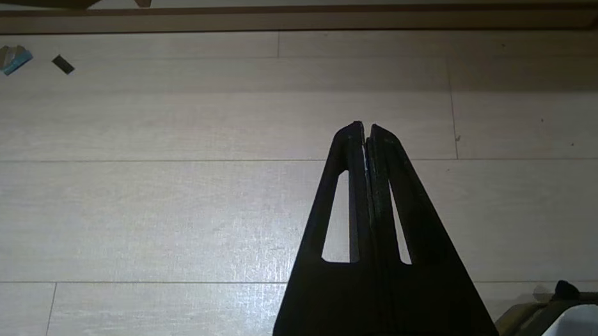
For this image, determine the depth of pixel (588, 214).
63.1 centimetres
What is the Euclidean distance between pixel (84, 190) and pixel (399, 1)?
61.3 centimetres
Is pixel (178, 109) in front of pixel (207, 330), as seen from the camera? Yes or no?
No
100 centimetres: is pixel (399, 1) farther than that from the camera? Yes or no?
No
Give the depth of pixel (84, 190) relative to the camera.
71.7 centimetres
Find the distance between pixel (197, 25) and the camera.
75.6 centimetres
